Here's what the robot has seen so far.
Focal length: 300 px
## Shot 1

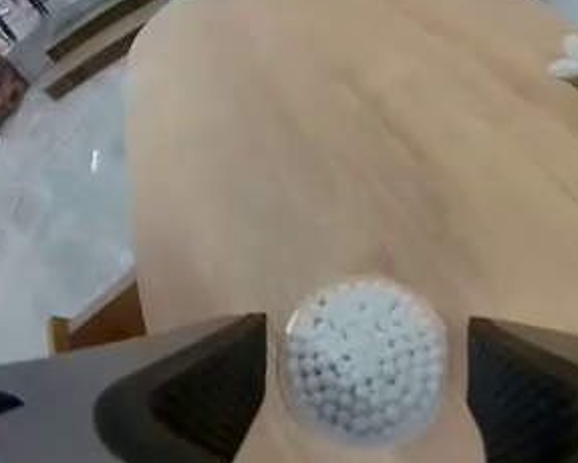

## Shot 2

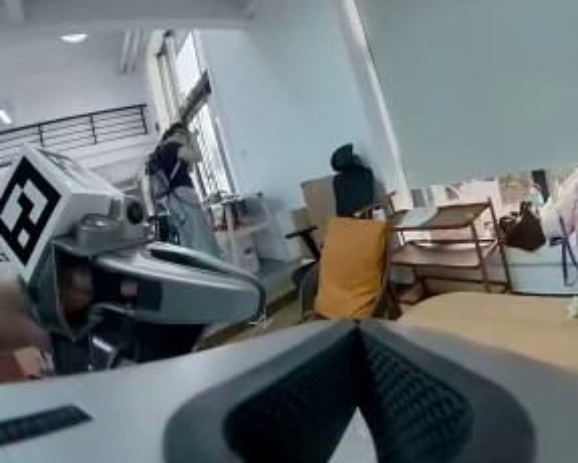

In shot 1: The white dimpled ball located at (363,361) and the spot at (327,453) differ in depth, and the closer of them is the white dimpled ball located at (363,361).
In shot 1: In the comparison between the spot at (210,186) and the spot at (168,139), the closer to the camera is the spot at (210,186).
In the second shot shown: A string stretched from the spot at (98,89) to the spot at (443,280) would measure 7942 millimeters.
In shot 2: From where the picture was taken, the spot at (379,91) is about 1922 millimeters away.
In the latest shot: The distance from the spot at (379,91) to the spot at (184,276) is 2115 millimeters.
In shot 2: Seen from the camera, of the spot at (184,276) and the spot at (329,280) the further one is the spot at (329,280).
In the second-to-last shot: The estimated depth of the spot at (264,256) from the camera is 210 millimeters.
